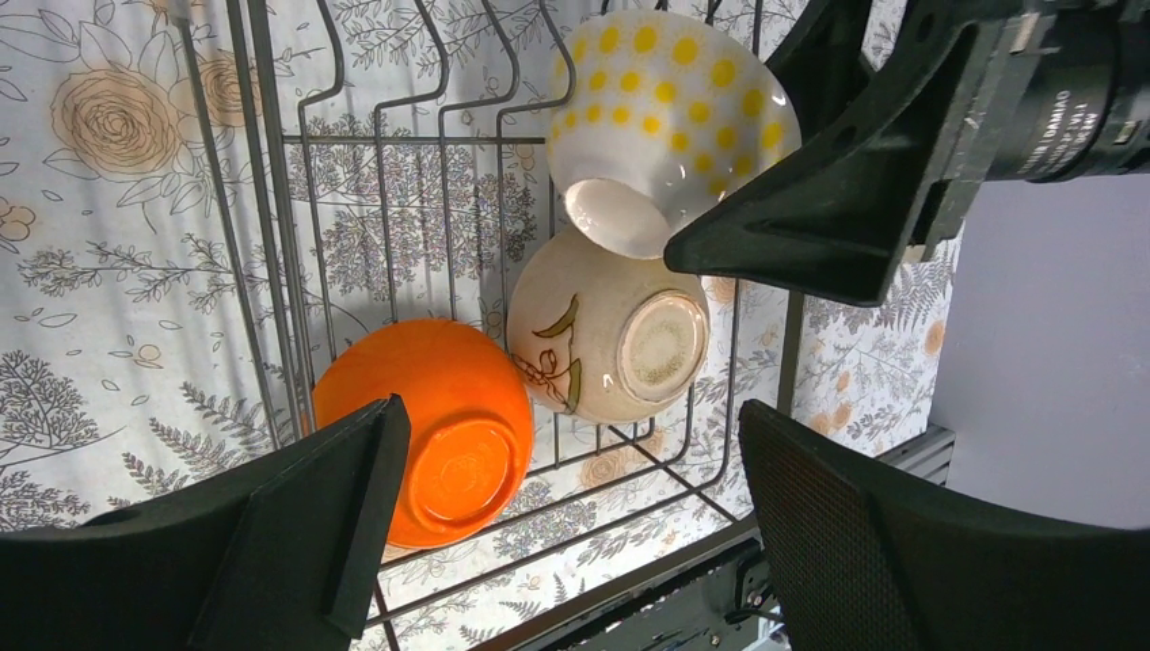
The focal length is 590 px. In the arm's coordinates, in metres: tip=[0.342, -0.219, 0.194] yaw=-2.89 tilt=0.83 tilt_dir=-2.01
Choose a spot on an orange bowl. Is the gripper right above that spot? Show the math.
Orange bowl: at (429, 360)
Where the gripper would land: (366, 291)
Offset right in the image ≈ 0.010 m
Offset up in the image ≈ -0.022 m
Image right, in the arm's axes = (cos(yaw), sin(yaw)) = (cos(-2.89), sin(-2.89)) = (-0.969, -0.249)
Image up, in the arm's axes = (-sin(yaw), cos(yaw)) = (0.249, -0.969)
Move = offset right * image right + offset up * image up = 0.010 * (-0.969, -0.249) + (-0.022) * (0.249, -0.969) = (-0.015, 0.019) m
Goal = tip + move = (0.342, -0.219) + (-0.015, 0.019) = (0.327, -0.200) m
Distance to move = sqrt((-0.015)^2 + 0.019^2) = 0.024 m
Lined up (within 0.02 m)? 0.024 >= 0.02, so no
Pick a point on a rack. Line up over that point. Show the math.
Rack: at (285, 223)
Where the gripper would land: (366, 291)
Offset right in the image ≈ -0.034 m
Offset up in the image ≈ 0.037 m
Image right, in the arm's axes = (cos(yaw), sin(yaw)) = (cos(-2.89), sin(-2.89)) = (-0.969, -0.249)
Image up, in the arm's axes = (-sin(yaw), cos(yaw)) = (0.249, -0.969)
Move = offset right * image right + offset up * image up = -0.034 * (-0.969, -0.249) + 0.037 * (0.249, -0.969) = (0.042, -0.027) m
Goal = tip + move = (0.342, -0.219) + (0.042, -0.027) = (0.384, -0.246) m
Distance to move = sqrt(0.042^2 + (-0.027)^2) = 0.050 m
Lined up before the move (within 0.02 m)? 0.050 >= 0.02, so no
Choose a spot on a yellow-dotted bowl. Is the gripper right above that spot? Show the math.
Yellow-dotted bowl: at (677, 122)
Where the gripper would land: (366, 291)
Offset right in the image ≈ 0.086 m
Offset up in the image ≈ 0.076 m
Image right, in the arm's axes = (cos(yaw), sin(yaw)) = (cos(-2.89), sin(-2.89)) = (-0.969, -0.249)
Image up, in the arm's axes = (-sin(yaw), cos(yaw)) = (0.249, -0.969)
Move = offset right * image right + offset up * image up = 0.086 * (-0.969, -0.249) + 0.076 * (0.249, -0.969) = (-0.064, -0.095) m
Goal = tip + move = (0.342, -0.219) + (-0.064, -0.095) = (0.278, -0.314) m
Distance to move = sqrt((-0.064)^2 + (-0.095)^2) = 0.115 m
Lined up (within 0.02 m)? 0.115 >= 0.02, so no
